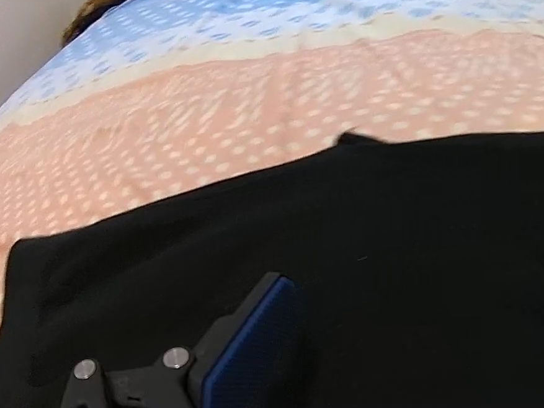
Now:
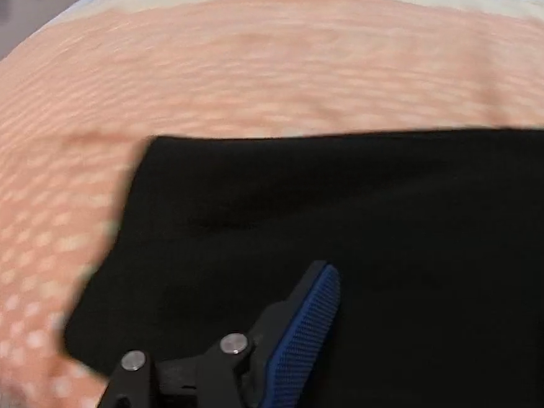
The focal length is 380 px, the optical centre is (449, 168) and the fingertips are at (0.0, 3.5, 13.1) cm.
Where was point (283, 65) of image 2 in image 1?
[120, 153]
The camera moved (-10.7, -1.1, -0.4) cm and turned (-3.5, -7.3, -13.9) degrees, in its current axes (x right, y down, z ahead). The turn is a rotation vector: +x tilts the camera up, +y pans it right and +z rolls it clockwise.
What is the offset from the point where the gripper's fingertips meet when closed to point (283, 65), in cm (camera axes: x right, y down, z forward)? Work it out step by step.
Same point in image 1: (120, 153)
Lens distortion: too large to triangulate
Depth ~ 27.2 cm
Right of the camera ~ -13.1 cm
Down from the camera ~ -8.1 cm
Offset = (right, down, depth) - fingertips = (-13.1, -8.1, 27.2) - (0.0, 3.5, 13.1) = (-13.1, -11.6, 14.1) cm
Between the fingers? no
